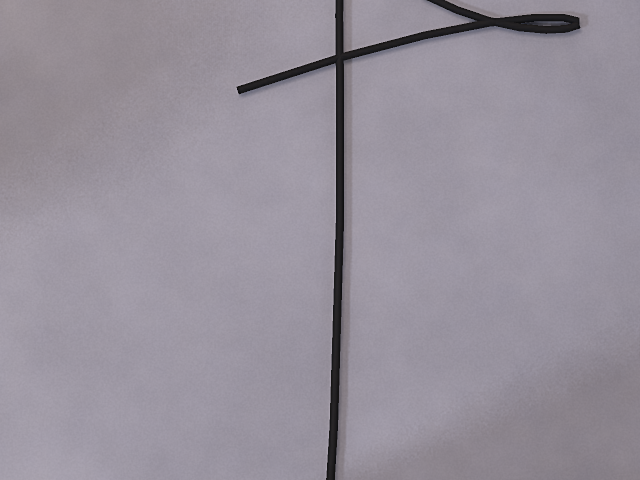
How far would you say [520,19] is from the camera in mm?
605

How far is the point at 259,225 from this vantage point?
582 millimetres

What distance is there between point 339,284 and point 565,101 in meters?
0.114

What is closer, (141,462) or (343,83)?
(141,462)

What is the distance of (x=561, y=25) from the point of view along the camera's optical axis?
605 mm

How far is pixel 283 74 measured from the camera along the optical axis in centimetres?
59.5

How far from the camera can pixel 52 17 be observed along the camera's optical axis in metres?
0.601

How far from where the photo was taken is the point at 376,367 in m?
0.570

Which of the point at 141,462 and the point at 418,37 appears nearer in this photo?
the point at 141,462

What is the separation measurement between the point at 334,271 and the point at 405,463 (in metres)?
0.075

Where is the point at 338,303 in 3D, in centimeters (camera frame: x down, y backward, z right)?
(2.3, -57.3, 0.7)

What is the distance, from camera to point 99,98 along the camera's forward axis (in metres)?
0.593

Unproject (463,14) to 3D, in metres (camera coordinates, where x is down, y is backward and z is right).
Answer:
(-0.087, -0.605, 0.055)

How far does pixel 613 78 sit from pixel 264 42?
0.135 m

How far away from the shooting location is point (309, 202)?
0.586 metres

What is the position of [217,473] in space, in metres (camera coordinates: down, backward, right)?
(0.083, -0.558, -0.037)

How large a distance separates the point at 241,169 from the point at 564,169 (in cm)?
12.2

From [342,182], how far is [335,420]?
0.293 ft

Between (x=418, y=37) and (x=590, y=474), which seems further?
(x=418, y=37)

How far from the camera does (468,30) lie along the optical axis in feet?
1.982

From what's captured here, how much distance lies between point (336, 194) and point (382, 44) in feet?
0.205
